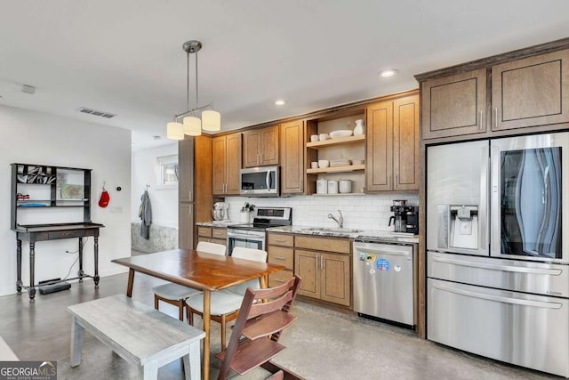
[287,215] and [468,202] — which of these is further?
[287,215]

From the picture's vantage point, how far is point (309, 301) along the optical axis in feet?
11.7

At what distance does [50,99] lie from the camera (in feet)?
11.8

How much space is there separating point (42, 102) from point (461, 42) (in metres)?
4.61

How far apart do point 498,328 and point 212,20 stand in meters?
3.09

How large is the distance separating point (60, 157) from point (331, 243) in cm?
413

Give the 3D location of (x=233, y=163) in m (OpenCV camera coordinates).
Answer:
(-0.82, -0.43, 4.81)

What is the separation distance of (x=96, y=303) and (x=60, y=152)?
3.27m

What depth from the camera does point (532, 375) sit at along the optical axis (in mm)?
2199

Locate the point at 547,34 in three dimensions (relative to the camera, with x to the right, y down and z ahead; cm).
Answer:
(185, -109, 209)

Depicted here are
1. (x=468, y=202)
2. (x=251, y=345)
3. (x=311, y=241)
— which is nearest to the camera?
(x=251, y=345)

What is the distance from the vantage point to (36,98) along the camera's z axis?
11.7 ft

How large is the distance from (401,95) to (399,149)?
58 cm

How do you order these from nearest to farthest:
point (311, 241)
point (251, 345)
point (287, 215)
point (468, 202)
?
point (251, 345) → point (468, 202) → point (311, 241) → point (287, 215)

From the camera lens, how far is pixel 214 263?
2.36 m

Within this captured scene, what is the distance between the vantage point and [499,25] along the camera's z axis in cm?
200

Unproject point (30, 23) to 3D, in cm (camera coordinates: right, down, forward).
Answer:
(-171, -112, 200)

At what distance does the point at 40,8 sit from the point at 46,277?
153 inches

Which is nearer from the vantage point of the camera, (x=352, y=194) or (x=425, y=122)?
(x=425, y=122)

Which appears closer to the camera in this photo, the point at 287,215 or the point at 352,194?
the point at 352,194

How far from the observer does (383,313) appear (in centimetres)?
297

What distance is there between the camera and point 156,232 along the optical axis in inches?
262

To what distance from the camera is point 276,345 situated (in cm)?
198
